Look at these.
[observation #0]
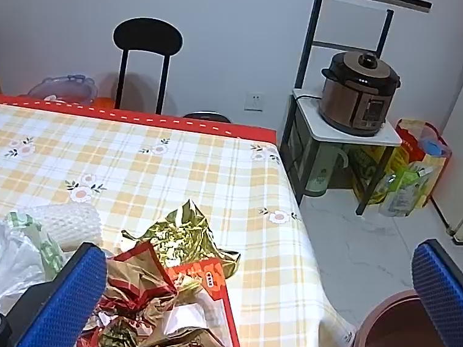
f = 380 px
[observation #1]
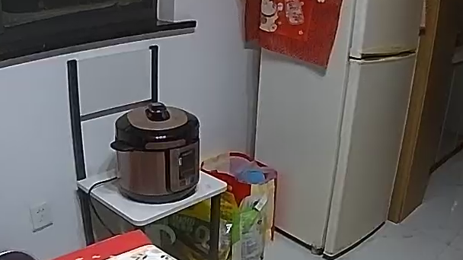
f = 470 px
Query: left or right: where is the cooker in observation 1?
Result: Left
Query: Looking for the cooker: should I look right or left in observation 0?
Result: Right
